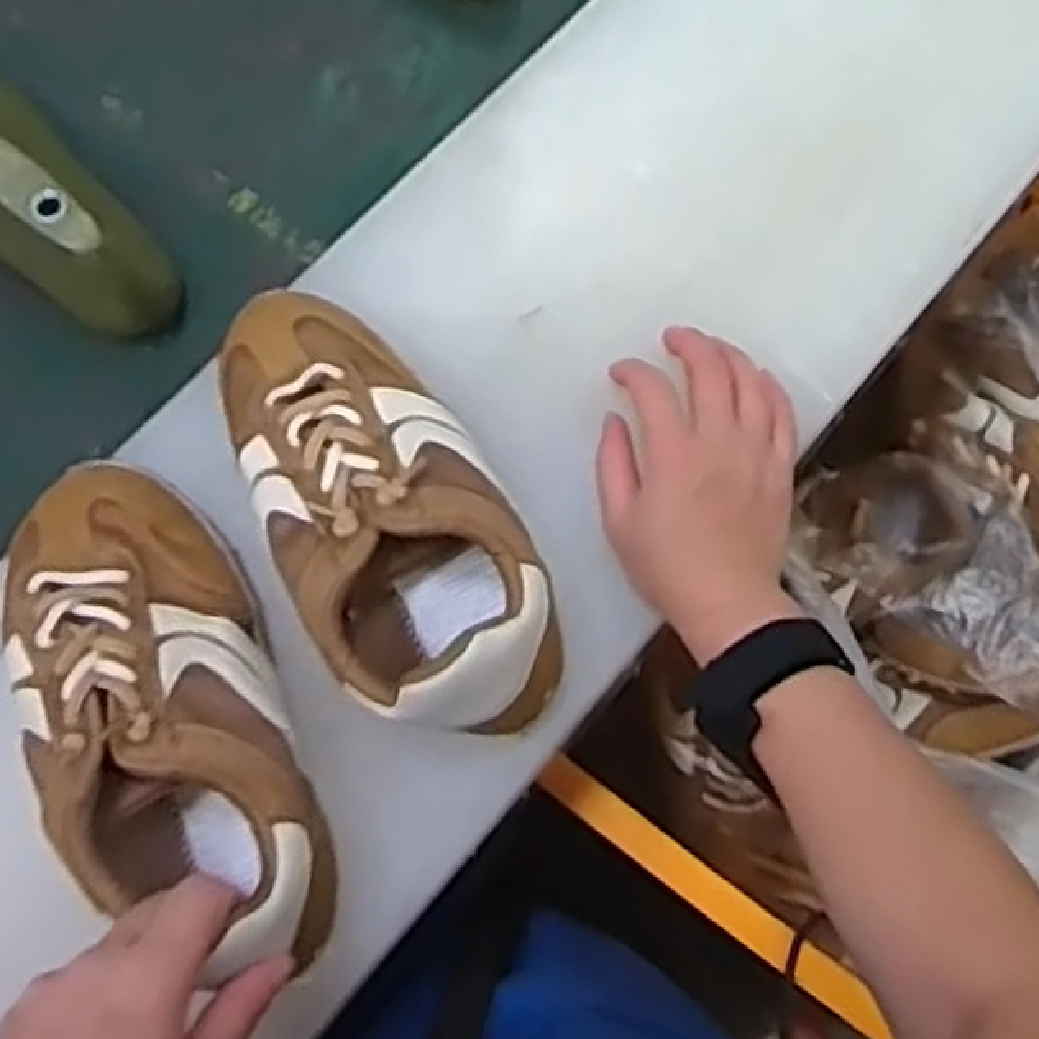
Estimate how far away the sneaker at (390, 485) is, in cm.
53.3
